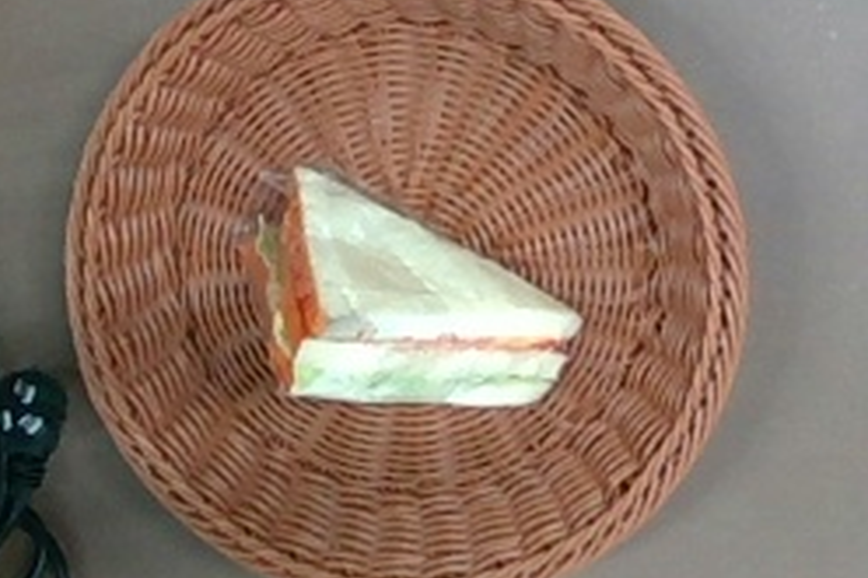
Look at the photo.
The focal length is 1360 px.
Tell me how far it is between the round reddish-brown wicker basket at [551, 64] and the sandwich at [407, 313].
13.6 cm

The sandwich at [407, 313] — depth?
52.1 cm

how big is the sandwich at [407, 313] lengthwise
13.6 cm

